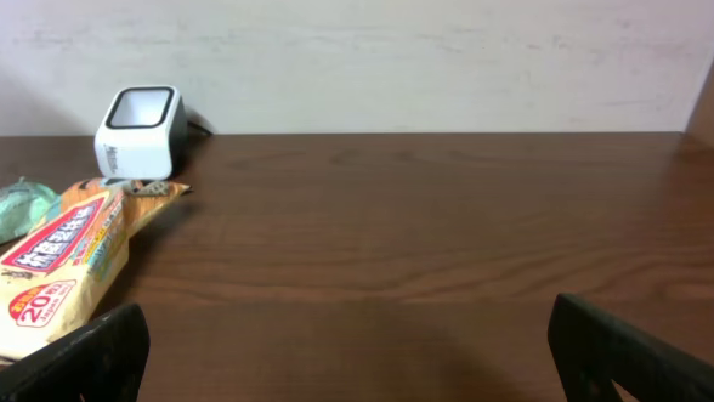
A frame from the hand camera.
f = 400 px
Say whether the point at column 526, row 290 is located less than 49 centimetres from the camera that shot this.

yes

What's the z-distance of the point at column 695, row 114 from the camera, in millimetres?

About 602 millimetres from the camera.

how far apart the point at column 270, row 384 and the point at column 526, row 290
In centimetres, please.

approx 21.4 centimetres

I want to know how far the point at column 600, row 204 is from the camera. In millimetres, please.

It's 443 millimetres away.

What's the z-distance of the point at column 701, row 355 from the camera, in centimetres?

It's 28.2 centimetres away.

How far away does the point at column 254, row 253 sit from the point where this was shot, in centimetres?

Estimated at 36.6 centimetres.

